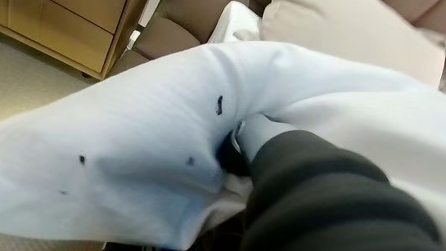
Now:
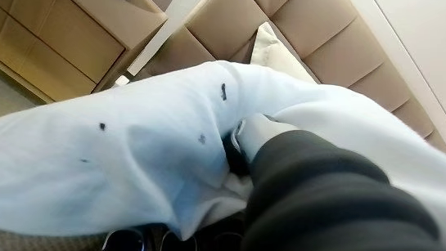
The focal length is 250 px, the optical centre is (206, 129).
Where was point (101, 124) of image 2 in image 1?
moved
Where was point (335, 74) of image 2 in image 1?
out of view
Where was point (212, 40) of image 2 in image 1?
out of view
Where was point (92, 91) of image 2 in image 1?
[111, 42]
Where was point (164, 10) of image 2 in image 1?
out of view
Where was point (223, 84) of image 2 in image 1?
moved
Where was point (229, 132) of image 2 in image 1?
moved
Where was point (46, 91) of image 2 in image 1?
[68, 54]
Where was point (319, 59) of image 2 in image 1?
out of view
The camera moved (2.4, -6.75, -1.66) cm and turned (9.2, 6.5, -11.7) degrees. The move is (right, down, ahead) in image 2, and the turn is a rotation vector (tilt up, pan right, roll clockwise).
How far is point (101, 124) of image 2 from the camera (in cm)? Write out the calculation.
Same point in image 1: it moved, so can't triangulate
Depth by eye ≈ 8.1 cm
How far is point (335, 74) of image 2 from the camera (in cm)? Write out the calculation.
Same point in image 1: out of view, so can't triangulate
Depth by eye ≈ 84.3 cm
